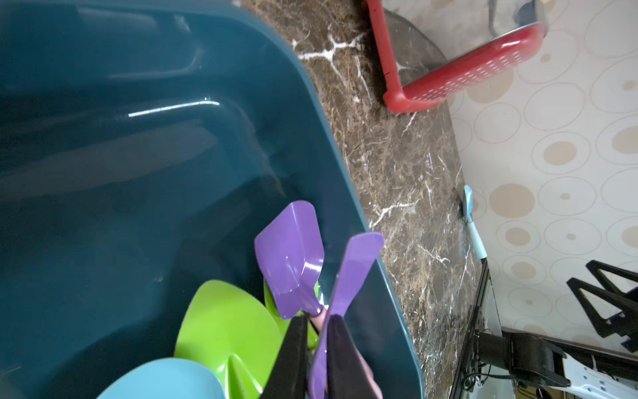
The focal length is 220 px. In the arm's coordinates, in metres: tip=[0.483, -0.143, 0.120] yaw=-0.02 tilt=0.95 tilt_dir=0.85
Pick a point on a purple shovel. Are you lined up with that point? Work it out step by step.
Purple shovel: pixel (289, 245)
Where the gripper would land, going straight down: (239, 297)
Error right in the image ≈ 0.038 m
Error up in the image ≈ 0.032 m
Image right, in the arm's axes = (cos(yaw), sin(yaw)) = (cos(-0.02), sin(-0.02)) = (1.000, -0.020)
Image up, in the arm's axes = (-sin(yaw), cos(yaw)) = (0.020, 1.000)
Move = error right × image right + error up × image up = 0.038 × (1.000, -0.020) + 0.032 × (0.020, 1.000) = (0.039, 0.031) m
New position = tip + move = (0.483, -0.143) + (0.039, 0.031) = (0.522, -0.112) m
Distance to move = √(0.039² + 0.031²) = 0.050 m
Lined up (within 0.02 m)? 0.050 ≥ 0.02, so no
